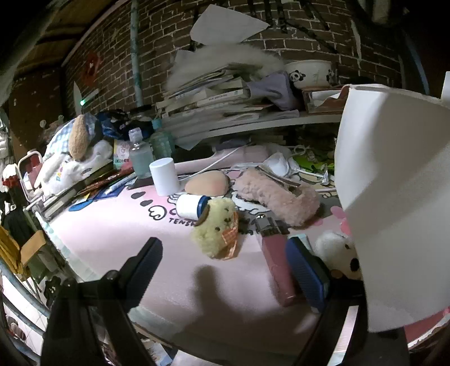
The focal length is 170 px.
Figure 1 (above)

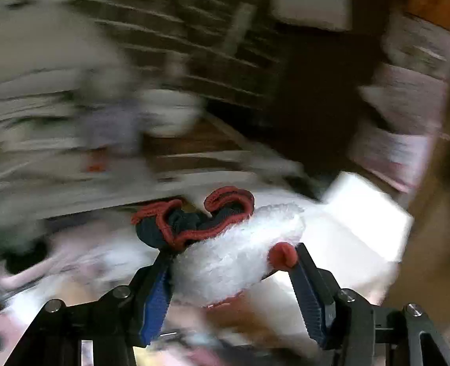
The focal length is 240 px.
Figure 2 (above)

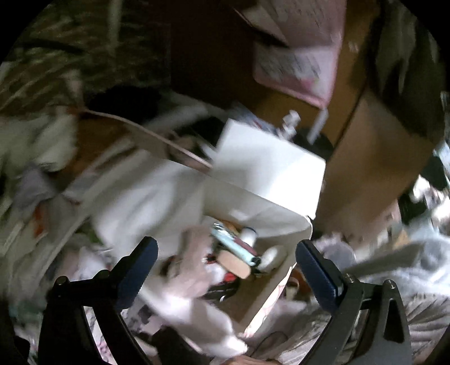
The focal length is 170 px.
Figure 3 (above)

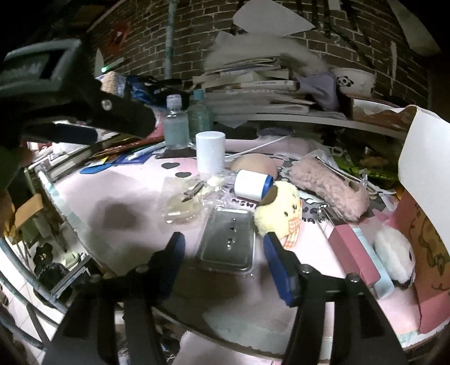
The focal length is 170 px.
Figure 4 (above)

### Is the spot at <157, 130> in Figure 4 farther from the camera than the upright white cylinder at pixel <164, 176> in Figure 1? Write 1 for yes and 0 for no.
1

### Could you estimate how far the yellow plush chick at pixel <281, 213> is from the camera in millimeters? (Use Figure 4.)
121 mm.

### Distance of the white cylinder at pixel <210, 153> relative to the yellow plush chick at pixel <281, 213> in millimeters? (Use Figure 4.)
131 mm.

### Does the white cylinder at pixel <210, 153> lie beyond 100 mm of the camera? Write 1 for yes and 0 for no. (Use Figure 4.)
1

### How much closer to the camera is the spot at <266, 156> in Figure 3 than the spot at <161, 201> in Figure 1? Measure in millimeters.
61 mm.

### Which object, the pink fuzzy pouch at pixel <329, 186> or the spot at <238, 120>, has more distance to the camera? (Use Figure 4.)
The spot at <238, 120>.

